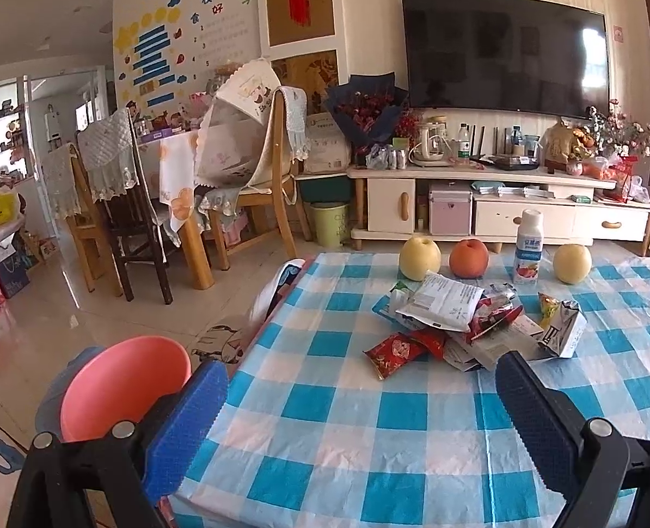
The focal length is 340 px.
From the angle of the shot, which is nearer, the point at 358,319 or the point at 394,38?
the point at 358,319

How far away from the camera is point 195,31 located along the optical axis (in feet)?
5.980

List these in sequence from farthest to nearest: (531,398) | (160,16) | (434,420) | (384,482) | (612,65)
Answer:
(160,16)
(612,65)
(434,420)
(384,482)
(531,398)

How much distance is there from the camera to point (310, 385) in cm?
40.6

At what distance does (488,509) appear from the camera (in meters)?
0.215

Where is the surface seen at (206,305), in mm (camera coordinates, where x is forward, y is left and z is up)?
(1511, 565, -195)

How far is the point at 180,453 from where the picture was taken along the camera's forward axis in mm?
74

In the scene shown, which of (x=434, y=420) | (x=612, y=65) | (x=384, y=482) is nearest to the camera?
(x=384, y=482)

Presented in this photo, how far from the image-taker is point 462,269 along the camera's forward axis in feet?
1.908

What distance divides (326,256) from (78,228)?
1.806 meters

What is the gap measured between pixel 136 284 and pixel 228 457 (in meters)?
1.815

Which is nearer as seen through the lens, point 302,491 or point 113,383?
point 302,491

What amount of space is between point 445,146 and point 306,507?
1.734 m

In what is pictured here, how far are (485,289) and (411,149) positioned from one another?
4.360 feet

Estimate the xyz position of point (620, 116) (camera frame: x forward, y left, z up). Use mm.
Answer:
(1235, -1714, 894)

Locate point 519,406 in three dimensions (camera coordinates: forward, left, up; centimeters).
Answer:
(8.3, -5.8, -4.4)

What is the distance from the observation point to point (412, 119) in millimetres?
1661

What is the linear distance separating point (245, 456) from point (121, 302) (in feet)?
5.575

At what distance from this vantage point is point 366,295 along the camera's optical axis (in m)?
0.584

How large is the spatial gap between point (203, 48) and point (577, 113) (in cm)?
243.1

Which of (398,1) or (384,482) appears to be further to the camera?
(398,1)

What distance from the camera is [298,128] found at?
1567 mm

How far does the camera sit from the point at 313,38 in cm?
164.8
